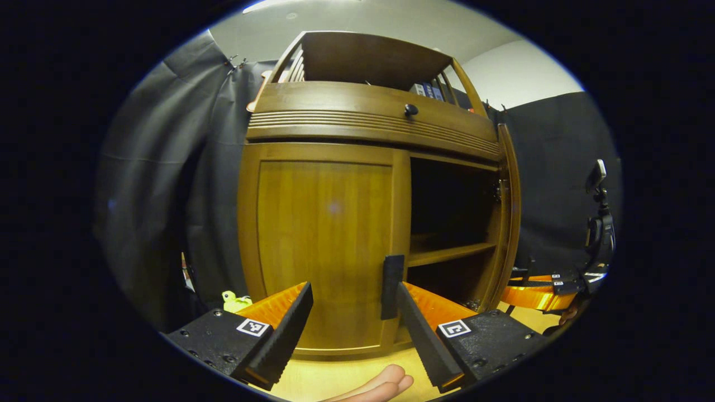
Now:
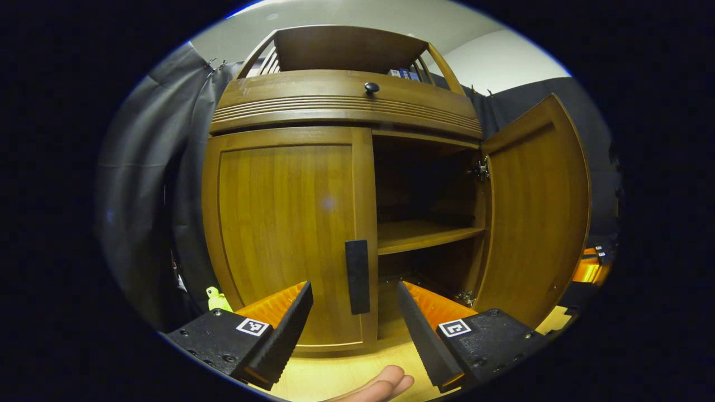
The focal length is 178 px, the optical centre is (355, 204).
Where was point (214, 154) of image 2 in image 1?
[253, 162]
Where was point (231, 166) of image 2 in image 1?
[272, 177]
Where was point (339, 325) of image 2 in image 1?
[362, 330]
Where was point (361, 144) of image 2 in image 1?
[401, 166]
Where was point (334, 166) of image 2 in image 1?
[375, 185]
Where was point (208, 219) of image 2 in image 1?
[244, 229]
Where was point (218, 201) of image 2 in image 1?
[256, 211]
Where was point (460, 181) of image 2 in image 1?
[476, 199]
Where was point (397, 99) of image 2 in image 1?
[432, 122]
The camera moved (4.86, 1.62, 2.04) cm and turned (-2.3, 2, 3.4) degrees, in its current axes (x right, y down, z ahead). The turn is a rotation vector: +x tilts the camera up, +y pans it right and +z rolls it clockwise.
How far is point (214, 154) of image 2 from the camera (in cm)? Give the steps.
Match in image 1: (253, 162)
Lens distortion: too large to triangulate
Depth ≈ 19.3 cm
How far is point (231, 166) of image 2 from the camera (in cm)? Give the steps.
Match in image 1: (272, 177)
Lens distortion: too large to triangulate
Depth ≈ 20.3 cm
